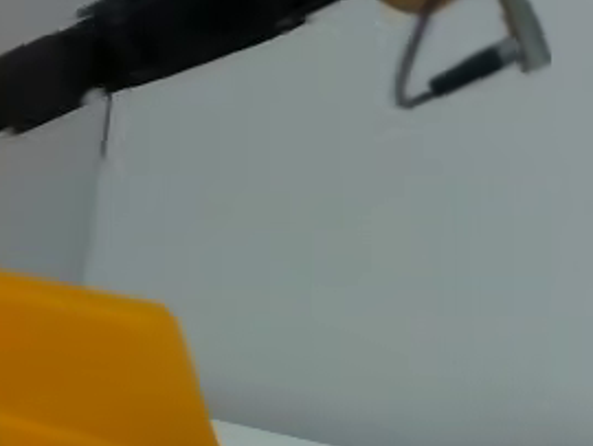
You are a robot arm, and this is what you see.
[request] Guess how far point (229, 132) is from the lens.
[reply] 88.9 cm
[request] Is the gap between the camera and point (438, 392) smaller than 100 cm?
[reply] Yes
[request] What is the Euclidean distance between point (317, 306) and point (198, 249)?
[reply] 9.0 cm
